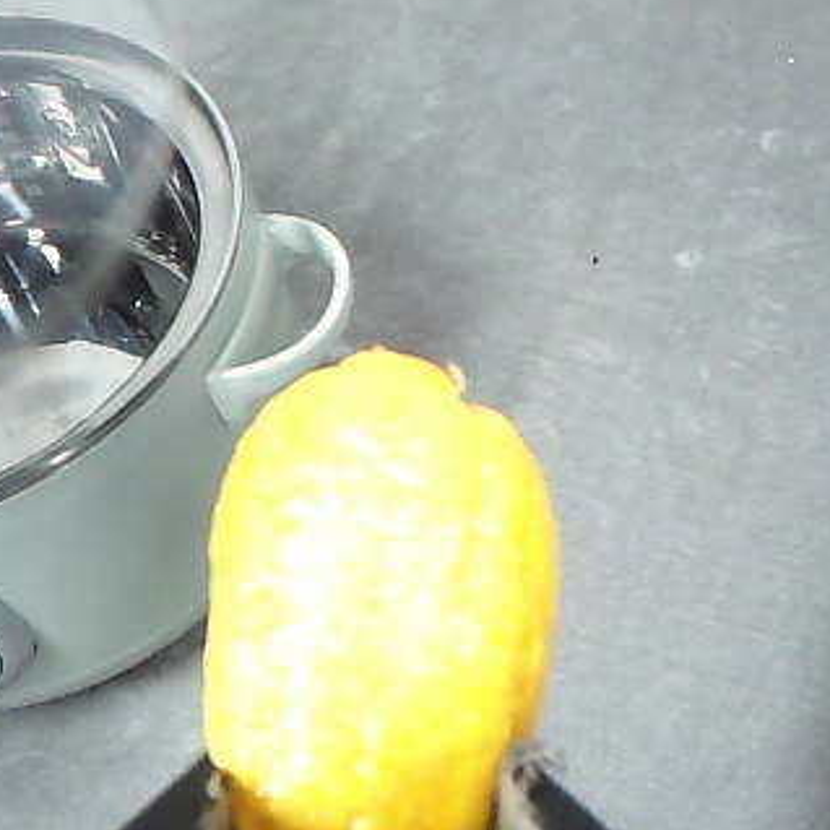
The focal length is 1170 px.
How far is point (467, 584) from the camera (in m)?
0.120
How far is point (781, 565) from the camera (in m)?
0.433
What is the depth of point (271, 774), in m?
0.120
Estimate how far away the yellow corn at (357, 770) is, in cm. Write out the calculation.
Actual size ~ 2.9 cm
Endpoints: (219, 764), (495, 776)
Apparent size = sqrt((495 - 219)**2 + (776 - 764)**2) = 276 px
Distance from the camera = focal length * actual size / apparent size = 1170 * 2.9 / 276 = 12.3 cm
